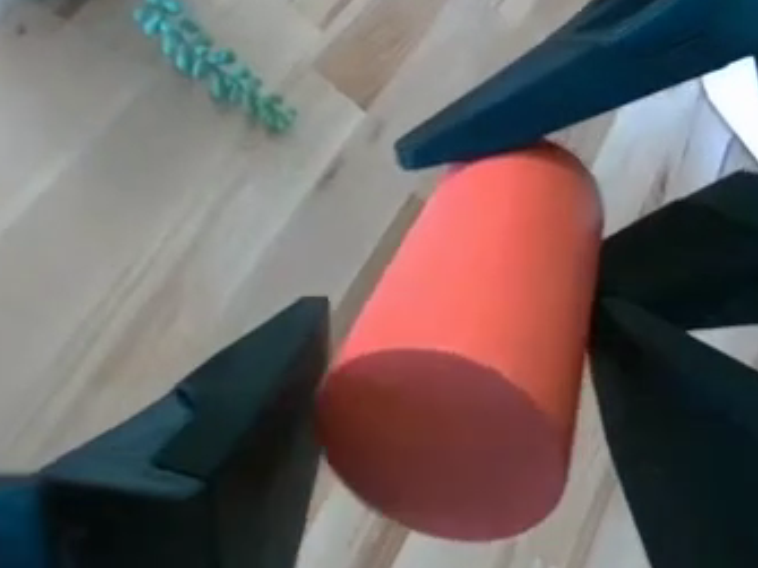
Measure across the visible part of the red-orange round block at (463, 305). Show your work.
True size ≈ 5.6 cm
Edges: (426, 533), (488, 158)
Size in pixels = √((488 - 426)² + (533 - 158)²) = 380 px
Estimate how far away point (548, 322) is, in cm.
8.6
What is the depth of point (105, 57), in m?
0.335
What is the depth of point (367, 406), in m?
0.082
